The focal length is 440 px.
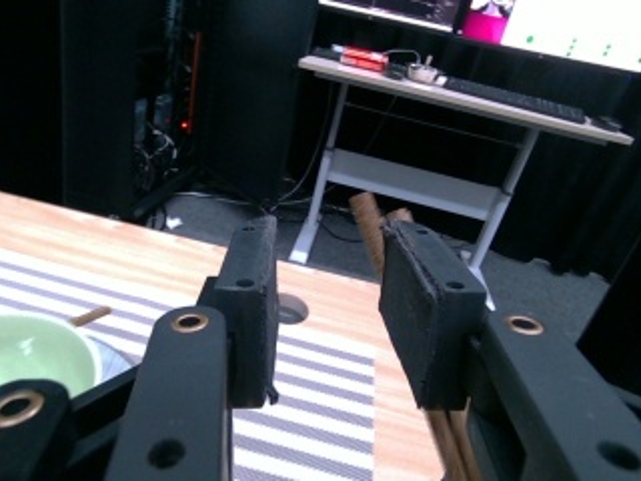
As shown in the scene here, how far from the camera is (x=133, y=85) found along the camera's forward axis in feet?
4.484

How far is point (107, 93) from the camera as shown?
53.89 inches

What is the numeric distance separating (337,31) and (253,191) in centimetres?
72.2

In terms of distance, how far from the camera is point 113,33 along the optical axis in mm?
1291

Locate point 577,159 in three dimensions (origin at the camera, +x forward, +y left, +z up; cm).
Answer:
(191.2, -109.3, 34.6)

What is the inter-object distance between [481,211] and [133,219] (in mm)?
1403

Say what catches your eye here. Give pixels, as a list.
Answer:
- brown sticks (373, 225)

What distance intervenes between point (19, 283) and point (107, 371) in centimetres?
16.4

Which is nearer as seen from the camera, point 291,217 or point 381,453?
point 381,453

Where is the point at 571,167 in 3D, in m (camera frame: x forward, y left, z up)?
(1.930, -1.078, 0.315)

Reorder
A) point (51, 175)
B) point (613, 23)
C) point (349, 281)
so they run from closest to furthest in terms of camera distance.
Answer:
point (349, 281)
point (51, 175)
point (613, 23)

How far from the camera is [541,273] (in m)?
2.077

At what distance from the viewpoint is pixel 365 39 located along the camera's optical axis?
173.6cm

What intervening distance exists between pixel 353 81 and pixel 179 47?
890 millimetres

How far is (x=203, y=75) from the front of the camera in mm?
1849

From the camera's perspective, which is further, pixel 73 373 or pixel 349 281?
pixel 349 281

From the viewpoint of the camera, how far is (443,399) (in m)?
0.081

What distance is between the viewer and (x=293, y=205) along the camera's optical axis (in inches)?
81.23
